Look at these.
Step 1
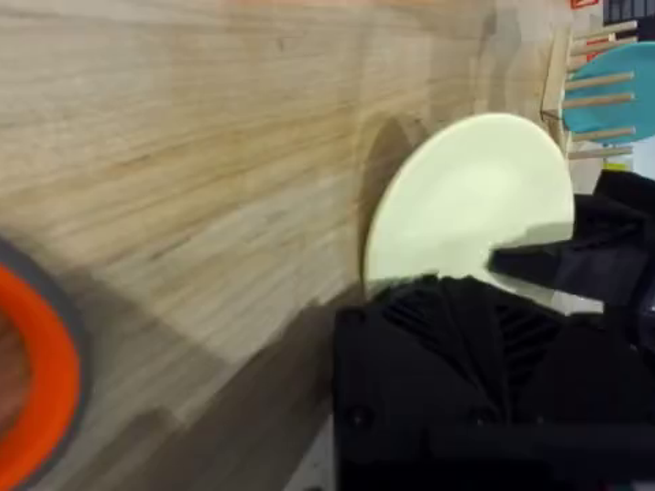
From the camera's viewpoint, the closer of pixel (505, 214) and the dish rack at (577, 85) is pixel (505, 214).
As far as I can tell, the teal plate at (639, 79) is 46.6cm from the camera.
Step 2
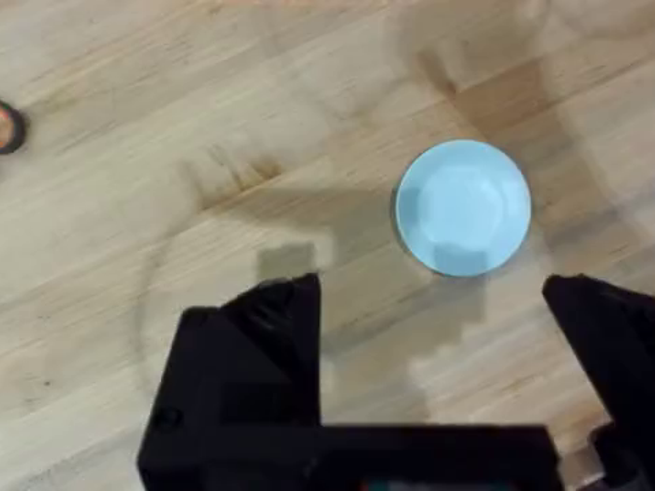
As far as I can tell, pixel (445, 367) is 43.0cm from the camera.
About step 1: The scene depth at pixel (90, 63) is 9.7cm.
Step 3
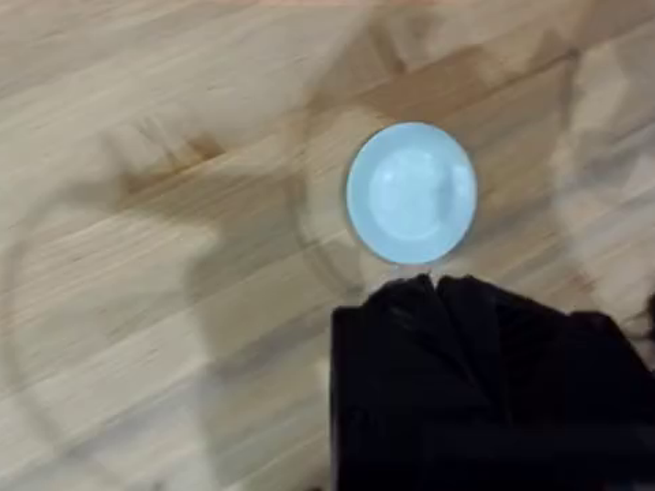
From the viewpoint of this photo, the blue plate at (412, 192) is 41.2cm away.
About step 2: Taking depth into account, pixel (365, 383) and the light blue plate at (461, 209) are 17.0cm apart.
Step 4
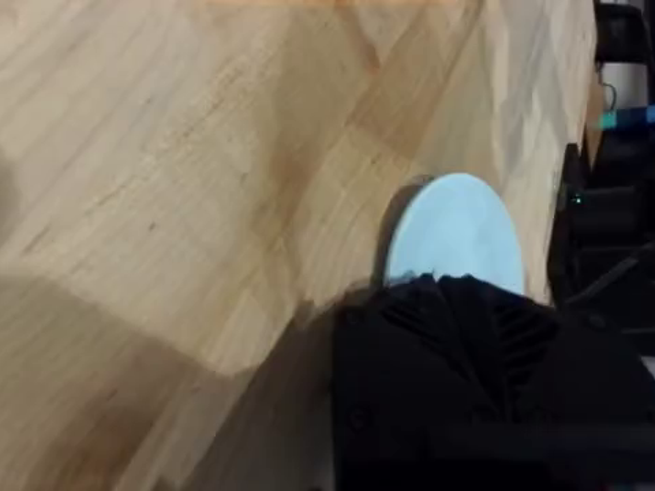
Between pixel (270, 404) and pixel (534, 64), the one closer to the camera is pixel (270, 404).
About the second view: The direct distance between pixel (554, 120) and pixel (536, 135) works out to 2.0cm.
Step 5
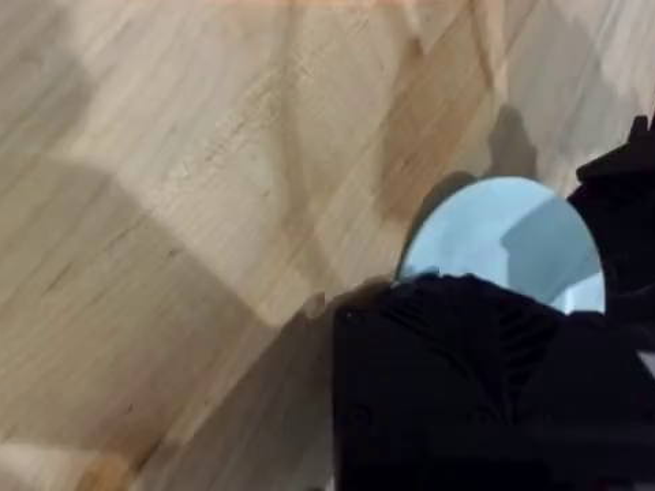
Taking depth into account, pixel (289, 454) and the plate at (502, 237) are 12.4cm apart.
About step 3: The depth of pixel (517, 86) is 44.2cm.
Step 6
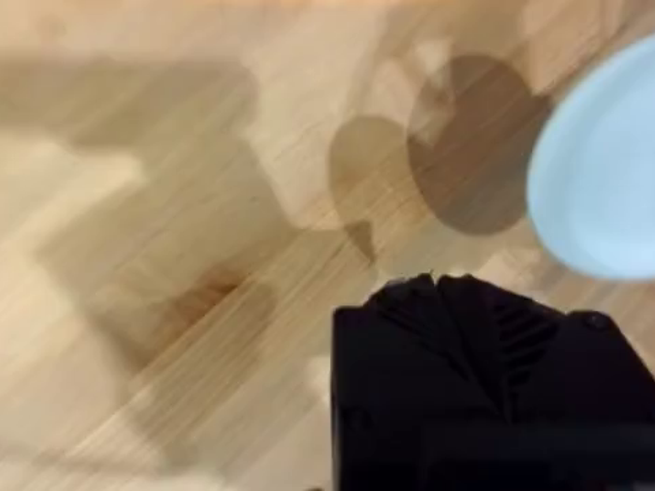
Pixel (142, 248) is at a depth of 25.2cm.
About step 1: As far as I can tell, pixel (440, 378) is 13.6cm from the camera.
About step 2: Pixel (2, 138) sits 40.3cm from the camera.
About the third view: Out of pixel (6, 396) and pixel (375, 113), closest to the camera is pixel (6, 396).
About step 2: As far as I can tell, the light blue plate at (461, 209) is 42.4cm from the camera.
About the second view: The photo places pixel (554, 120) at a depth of 43.3cm.
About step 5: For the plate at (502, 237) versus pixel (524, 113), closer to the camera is the plate at (502, 237).
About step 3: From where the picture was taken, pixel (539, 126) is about 45.0cm away.
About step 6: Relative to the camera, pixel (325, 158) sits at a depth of 28.3cm.
